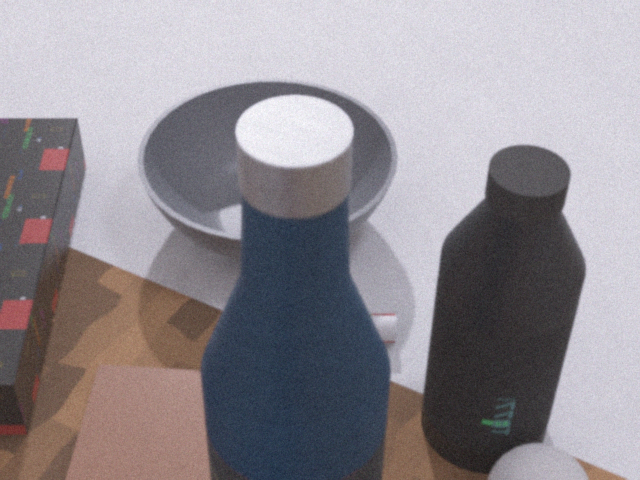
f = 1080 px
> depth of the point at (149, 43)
28.6 inches
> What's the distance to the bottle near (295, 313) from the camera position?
11.8 inches
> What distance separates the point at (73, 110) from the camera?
26.3 inches
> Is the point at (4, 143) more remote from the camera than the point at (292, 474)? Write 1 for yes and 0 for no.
1
